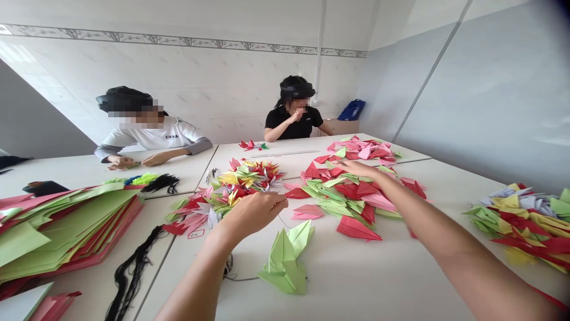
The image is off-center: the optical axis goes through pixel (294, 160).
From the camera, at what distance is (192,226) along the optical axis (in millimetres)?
409

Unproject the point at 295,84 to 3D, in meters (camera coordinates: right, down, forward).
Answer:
(0.009, -0.607, 0.847)

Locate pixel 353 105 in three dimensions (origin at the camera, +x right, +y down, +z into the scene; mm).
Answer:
(822, -1017, 1966)

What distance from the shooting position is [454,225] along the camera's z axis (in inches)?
10.37

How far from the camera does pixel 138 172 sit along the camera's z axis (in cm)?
68.4

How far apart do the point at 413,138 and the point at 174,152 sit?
2085 millimetres

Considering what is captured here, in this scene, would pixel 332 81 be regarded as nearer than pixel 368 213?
No

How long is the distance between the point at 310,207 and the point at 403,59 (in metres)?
1.86

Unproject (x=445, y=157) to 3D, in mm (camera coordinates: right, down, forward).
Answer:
(1411, -43, 1308)

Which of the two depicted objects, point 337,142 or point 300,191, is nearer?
point 300,191

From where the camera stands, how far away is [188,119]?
176.3cm

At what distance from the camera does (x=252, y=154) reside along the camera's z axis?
2.877 ft

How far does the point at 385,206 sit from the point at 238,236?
46.1 centimetres

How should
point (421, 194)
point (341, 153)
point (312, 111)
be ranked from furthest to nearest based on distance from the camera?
point (312, 111) → point (341, 153) → point (421, 194)

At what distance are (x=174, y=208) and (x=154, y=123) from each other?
735 millimetres

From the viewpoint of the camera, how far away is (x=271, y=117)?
1.13 metres

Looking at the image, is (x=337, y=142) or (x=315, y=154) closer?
(x=315, y=154)

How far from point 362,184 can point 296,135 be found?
832 millimetres

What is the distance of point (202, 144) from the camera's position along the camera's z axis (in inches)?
35.61

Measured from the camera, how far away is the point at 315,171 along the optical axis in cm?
62.1

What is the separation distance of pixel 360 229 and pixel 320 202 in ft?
0.50

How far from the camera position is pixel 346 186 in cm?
51.3

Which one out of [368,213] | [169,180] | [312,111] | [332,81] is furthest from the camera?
[332,81]
